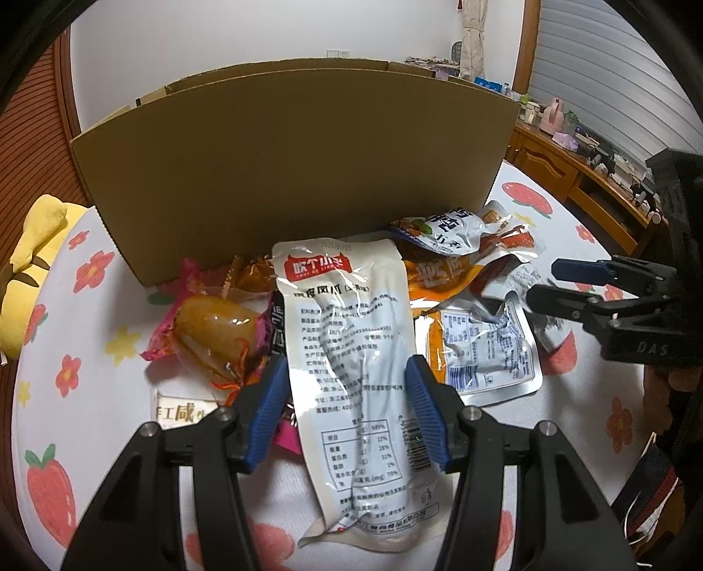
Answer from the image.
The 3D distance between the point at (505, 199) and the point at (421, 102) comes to twenty-one centimetres.
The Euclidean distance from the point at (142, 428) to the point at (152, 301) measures twelve centimetres.
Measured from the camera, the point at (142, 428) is six centimetres away.
